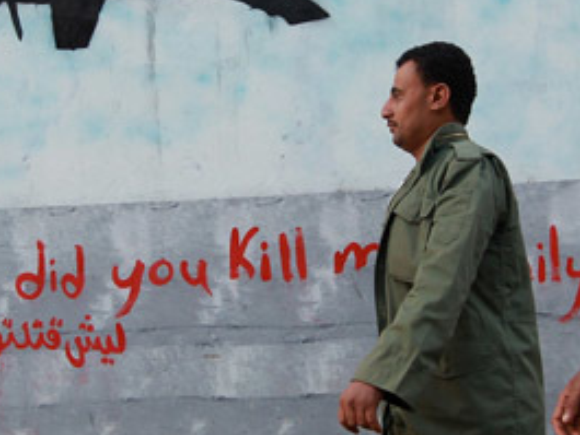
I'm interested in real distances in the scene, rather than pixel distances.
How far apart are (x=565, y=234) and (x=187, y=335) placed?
1224 mm

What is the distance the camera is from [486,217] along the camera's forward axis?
10.2 ft

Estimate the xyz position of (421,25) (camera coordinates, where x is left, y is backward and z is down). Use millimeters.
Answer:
(-414, -4288, -607)

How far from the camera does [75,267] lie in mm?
4362

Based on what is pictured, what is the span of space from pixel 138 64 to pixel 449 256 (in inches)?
68.6

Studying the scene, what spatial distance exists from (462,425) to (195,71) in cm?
175

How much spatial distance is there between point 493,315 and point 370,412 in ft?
1.85

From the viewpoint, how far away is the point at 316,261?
4238mm

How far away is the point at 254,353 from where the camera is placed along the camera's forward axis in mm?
4235

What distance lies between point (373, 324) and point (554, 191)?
69 cm

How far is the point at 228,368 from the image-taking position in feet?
13.9

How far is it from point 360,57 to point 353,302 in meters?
0.78

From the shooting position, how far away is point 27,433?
4326 mm

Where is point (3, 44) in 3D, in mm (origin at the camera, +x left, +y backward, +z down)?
(954, -4497, -574)

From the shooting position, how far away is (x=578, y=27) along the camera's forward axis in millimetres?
4217

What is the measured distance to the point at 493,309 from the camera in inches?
127

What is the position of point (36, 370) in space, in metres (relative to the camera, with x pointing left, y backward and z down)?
(0.82, -4.35, 0.50)

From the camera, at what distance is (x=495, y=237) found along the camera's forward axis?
3.25 m
